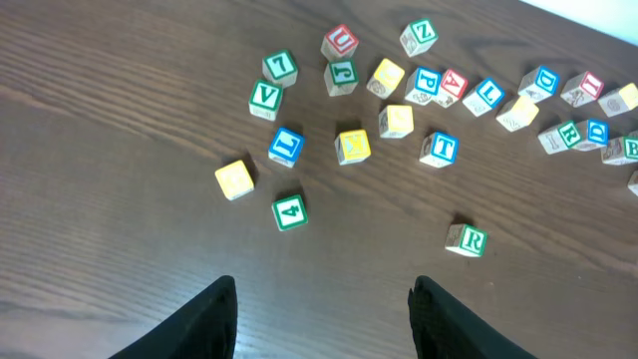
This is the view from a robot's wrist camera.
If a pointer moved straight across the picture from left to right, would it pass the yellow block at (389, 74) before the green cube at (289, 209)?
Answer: No
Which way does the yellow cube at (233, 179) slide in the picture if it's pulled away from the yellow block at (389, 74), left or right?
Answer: Left
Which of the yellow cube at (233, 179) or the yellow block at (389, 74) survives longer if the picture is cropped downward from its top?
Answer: The yellow cube
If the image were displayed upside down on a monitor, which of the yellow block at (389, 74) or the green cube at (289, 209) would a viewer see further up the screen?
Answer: The green cube
